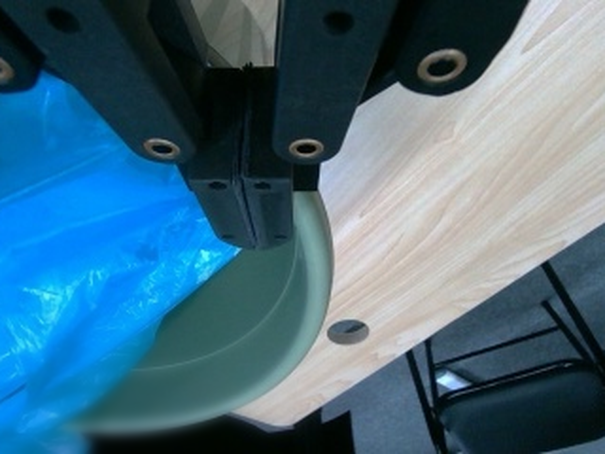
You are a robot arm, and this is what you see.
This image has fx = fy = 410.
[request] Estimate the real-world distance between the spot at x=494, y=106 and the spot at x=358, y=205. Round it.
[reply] 5 in.
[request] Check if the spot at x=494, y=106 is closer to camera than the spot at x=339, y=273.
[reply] Yes.
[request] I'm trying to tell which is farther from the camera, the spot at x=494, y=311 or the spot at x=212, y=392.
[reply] The spot at x=494, y=311.
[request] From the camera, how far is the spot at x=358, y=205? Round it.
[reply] 14 in.
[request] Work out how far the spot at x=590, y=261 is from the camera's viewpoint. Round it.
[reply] 51 in.
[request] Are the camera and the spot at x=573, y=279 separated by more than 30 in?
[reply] Yes.
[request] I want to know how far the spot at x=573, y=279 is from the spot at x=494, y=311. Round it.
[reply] 10 in.
